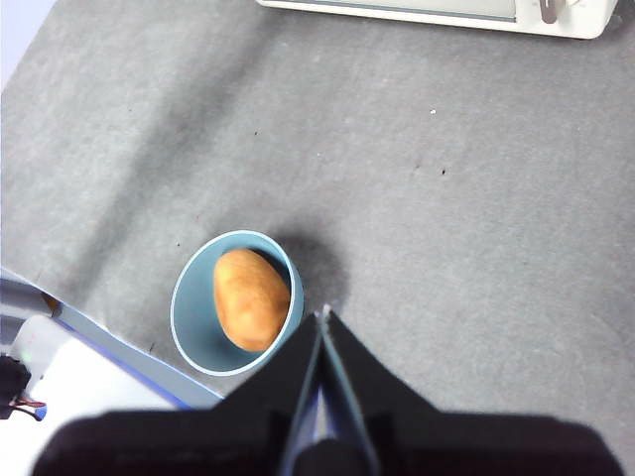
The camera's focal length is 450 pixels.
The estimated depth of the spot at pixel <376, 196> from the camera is 16.2 inches.
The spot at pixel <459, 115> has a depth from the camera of 15.9 inches.
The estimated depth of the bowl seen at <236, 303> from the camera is 14.1 inches.
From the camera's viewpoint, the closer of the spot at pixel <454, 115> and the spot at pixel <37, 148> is the spot at pixel <454, 115>.
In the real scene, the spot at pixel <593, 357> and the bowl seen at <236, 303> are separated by 10.2 inches, point to point.
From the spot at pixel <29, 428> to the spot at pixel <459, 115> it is 21.8 inches.
